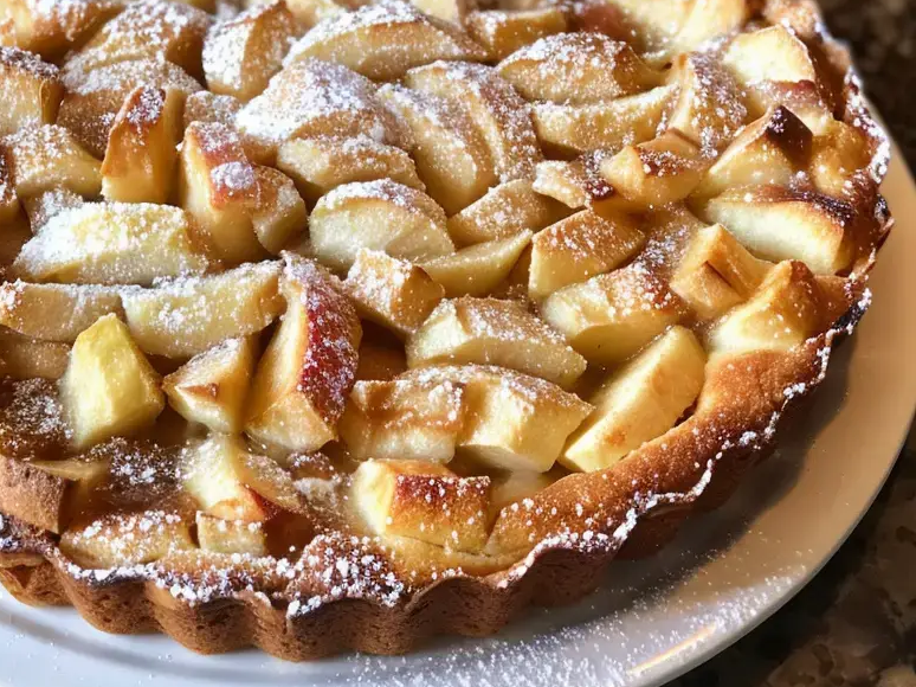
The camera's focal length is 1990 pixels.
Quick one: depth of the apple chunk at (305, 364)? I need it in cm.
About 39.9 cm.

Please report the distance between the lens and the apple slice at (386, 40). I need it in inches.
Maybe 18.2 in.

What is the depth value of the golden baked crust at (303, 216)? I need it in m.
Looks like 0.434 m.

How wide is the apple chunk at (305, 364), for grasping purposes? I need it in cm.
My estimate is 1.9 cm.

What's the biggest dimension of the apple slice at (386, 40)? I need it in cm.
Around 4.4 cm, longest side.

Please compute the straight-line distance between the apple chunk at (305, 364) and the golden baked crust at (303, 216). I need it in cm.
Just about 4.6 cm.

